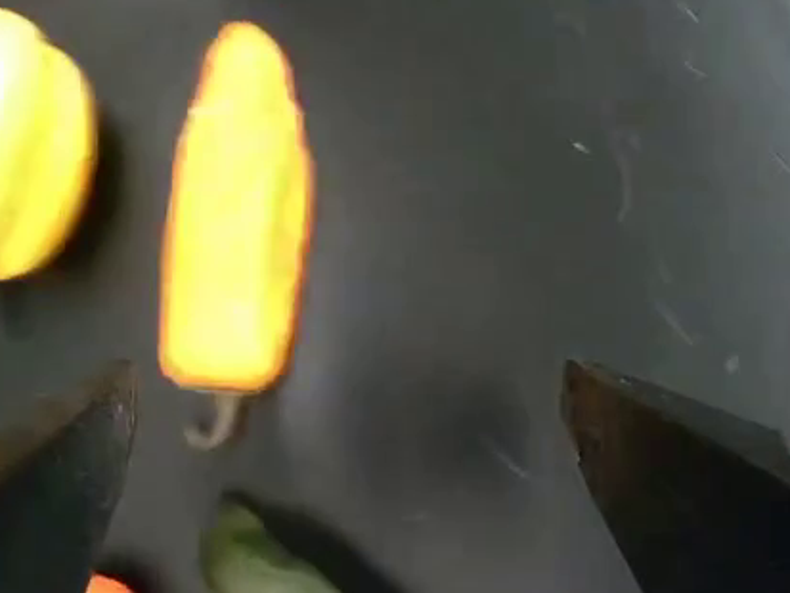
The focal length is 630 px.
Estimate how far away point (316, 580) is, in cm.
17.7
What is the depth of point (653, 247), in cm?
21.1
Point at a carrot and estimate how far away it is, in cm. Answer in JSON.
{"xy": [238, 205], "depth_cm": 19.0}
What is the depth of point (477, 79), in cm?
22.5
